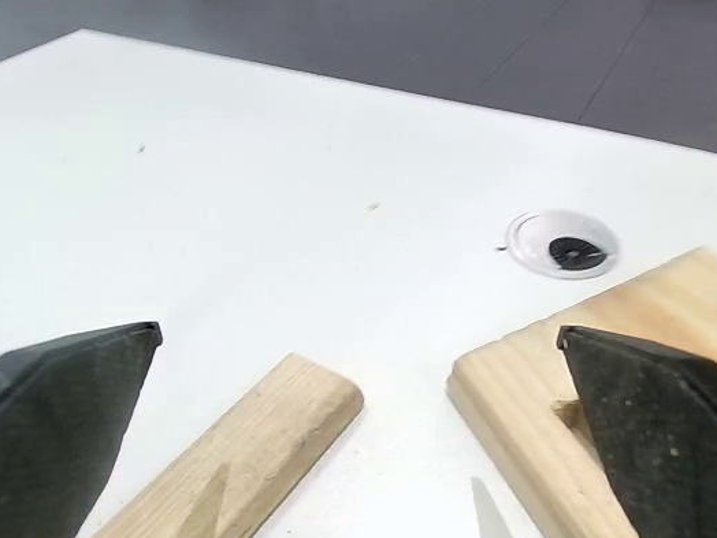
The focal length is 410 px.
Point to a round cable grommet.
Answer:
(564, 247)

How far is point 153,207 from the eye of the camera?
0.294 meters

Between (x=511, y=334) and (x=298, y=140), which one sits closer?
(x=511, y=334)

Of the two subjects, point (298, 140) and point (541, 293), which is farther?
point (298, 140)

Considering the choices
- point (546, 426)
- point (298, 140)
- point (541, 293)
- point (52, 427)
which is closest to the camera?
point (52, 427)

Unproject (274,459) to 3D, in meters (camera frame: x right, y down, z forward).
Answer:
(-0.032, 0.071, 0.150)

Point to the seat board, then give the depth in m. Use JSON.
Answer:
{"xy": [624, 300], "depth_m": 0.184}

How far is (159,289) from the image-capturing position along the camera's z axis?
0.779 feet

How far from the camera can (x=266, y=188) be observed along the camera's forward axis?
301mm

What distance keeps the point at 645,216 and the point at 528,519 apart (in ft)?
0.641

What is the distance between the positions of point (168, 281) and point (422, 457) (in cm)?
17.2

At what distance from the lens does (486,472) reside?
6.03 inches

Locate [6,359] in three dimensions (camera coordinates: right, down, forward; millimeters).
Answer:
(-56, 14, 65)

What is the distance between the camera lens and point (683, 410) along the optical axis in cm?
6.1

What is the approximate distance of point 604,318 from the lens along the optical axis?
178mm

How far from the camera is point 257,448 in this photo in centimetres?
15.3

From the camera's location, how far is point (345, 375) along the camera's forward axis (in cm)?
18.8

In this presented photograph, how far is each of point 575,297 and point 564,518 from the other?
0.121 meters

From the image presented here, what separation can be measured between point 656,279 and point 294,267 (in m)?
0.183
